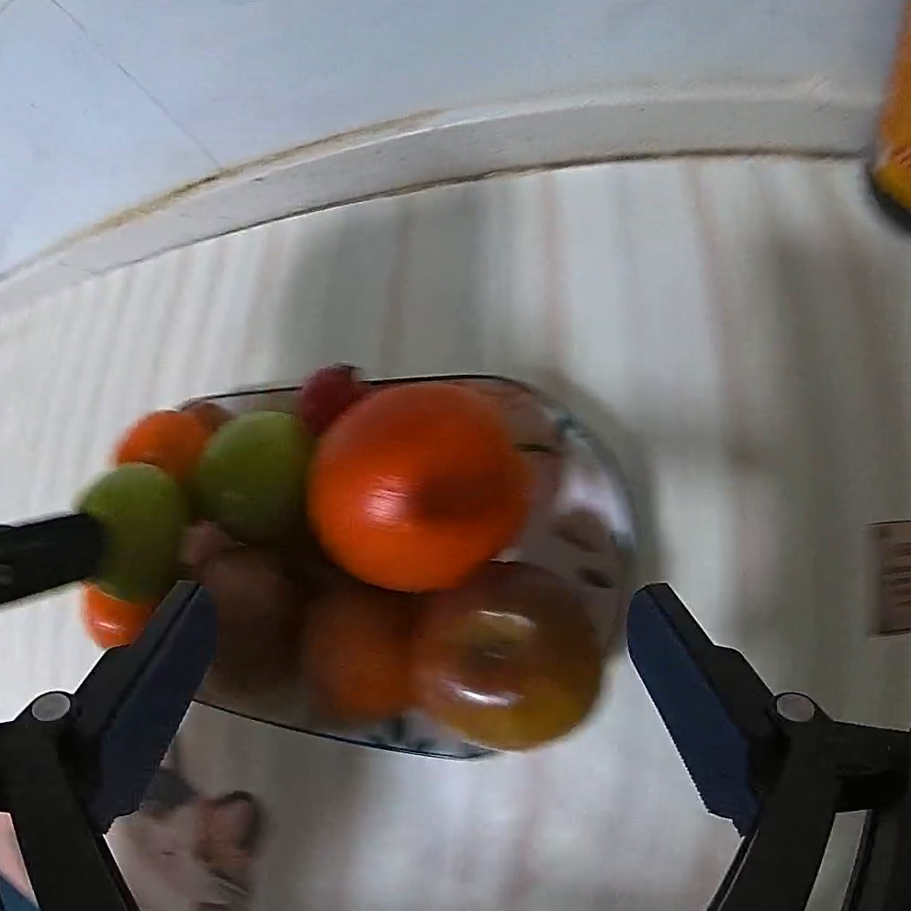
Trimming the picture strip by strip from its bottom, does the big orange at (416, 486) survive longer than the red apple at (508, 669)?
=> Yes
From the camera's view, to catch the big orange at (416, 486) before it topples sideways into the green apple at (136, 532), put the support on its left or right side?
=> Left
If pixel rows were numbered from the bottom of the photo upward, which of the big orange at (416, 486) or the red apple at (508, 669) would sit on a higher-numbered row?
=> The big orange
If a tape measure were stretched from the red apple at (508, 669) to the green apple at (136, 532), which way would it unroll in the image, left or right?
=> Left
